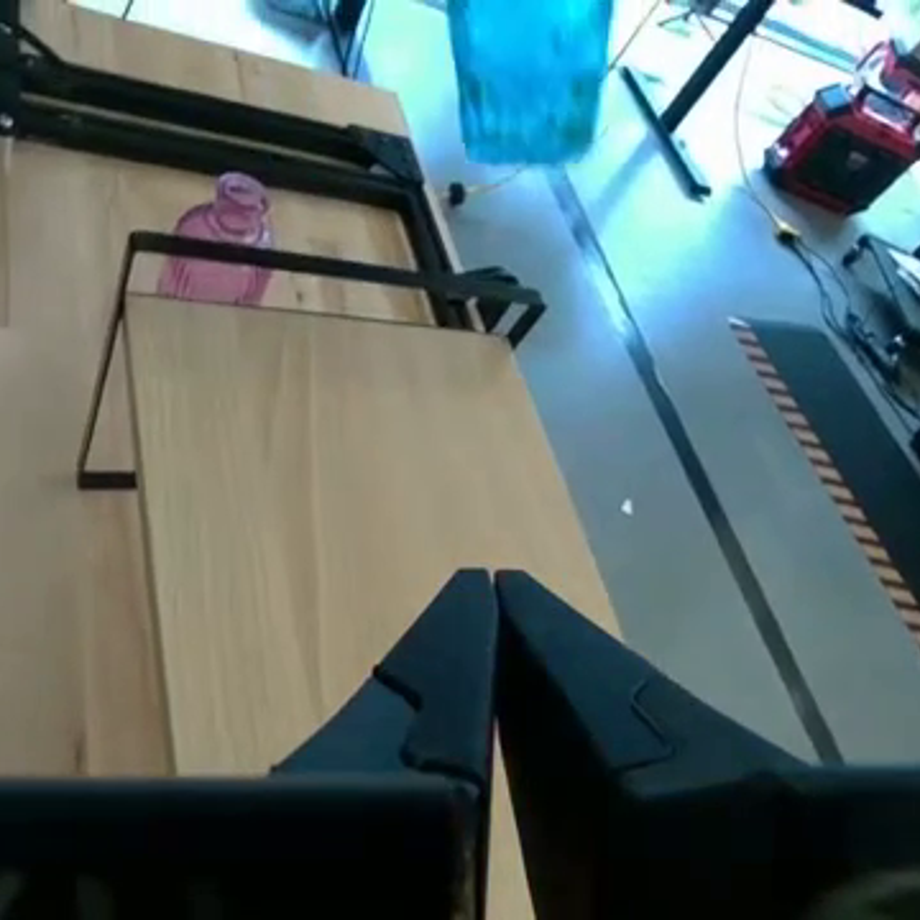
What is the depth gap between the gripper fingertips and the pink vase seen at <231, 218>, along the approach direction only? 36.6 cm.
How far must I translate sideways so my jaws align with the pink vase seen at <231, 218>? 11.2 cm to the left.
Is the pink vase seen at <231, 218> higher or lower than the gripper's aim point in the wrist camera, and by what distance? 2.1 cm up.
